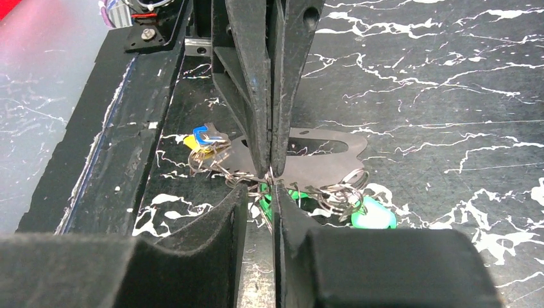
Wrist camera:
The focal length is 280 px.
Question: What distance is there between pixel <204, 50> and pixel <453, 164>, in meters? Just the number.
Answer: 0.201

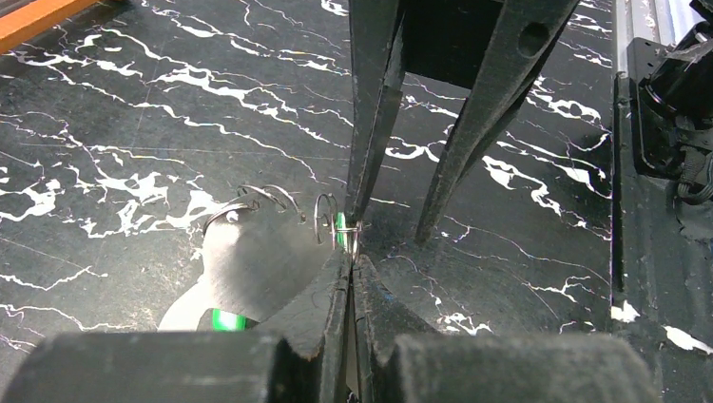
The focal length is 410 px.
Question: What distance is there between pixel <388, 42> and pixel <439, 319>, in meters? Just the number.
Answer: 0.143

